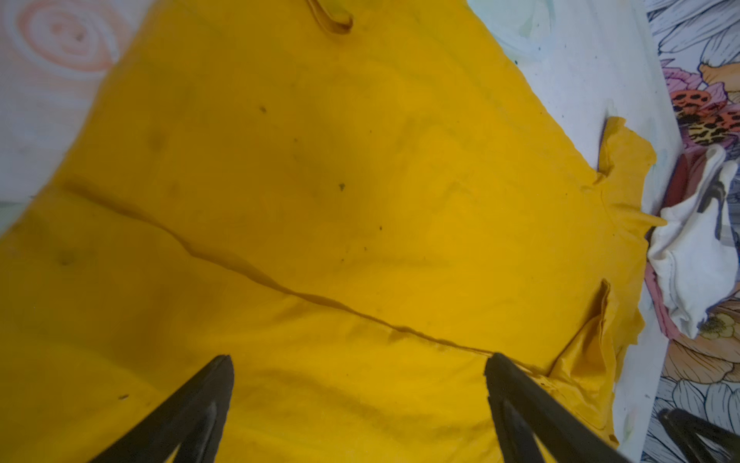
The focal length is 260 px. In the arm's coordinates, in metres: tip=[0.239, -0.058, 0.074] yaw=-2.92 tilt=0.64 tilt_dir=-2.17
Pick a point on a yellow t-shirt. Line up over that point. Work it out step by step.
Yellow t-shirt: at (330, 206)
Where the gripper would land: (308, 316)
Offset right in the image ≈ 0.015 m
Offset up in the image ≈ 0.057 m
Image right, in the arm's axes = (cos(yaw), sin(yaw)) = (cos(-2.92), sin(-2.92)) = (-0.976, -0.220)
Image up, in the arm's axes = (-sin(yaw), cos(yaw)) = (0.220, -0.976)
Move = offset right · image right + offset up · image up = 0.015 · (-0.976, -0.220) + 0.057 · (0.220, -0.976) = (-0.002, -0.059) m
Target = tip + move = (0.239, -0.058) + (-0.002, -0.059) = (0.237, -0.117) m
Length of the move = √((-0.002)² + (-0.059)²) = 0.059 m
Lined up to begin with (within 0.02 m)? 0.059 ≥ 0.02, so no
